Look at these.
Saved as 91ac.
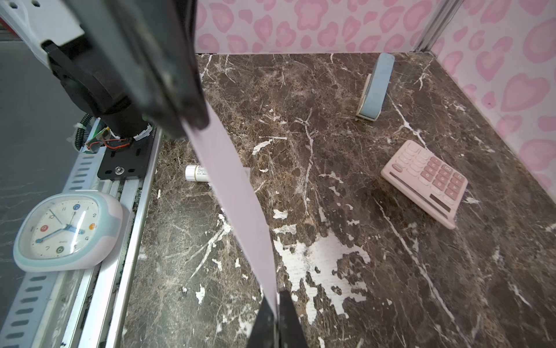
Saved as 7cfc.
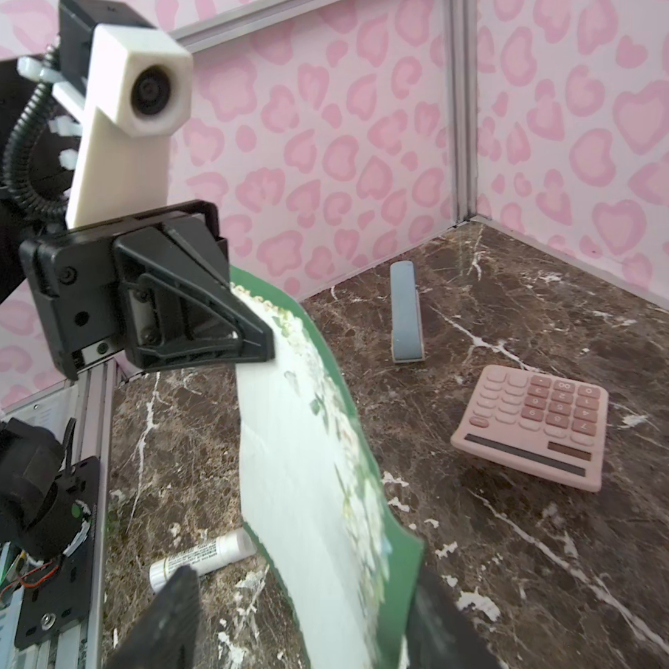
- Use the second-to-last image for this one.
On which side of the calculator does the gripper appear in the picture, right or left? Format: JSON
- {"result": "left"}
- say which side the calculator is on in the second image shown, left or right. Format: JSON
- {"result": "right"}
